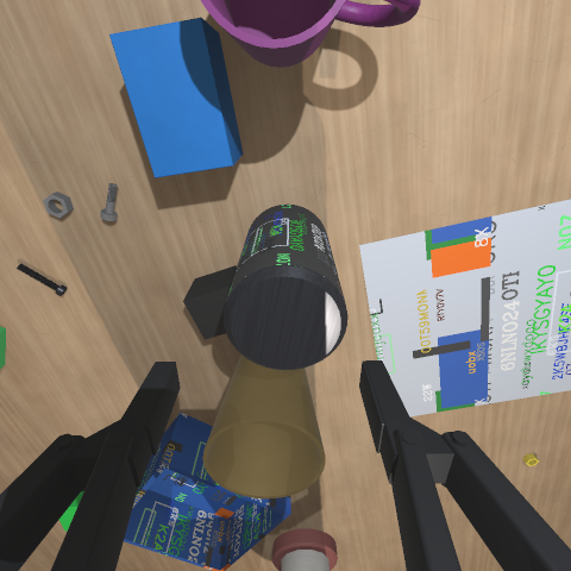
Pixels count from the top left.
Q1. My fingers vs the block located at 180,95: how far apart, left to right?
A1. Best guess: 5.1 centimeters left.

Q2. Current distance from fingertips to the cube located at 209,301?
A2. Estimated at 14.5 centimeters.

Q3. gripper to the nut located at 52,207: go left or go right?
A3. Should be left.

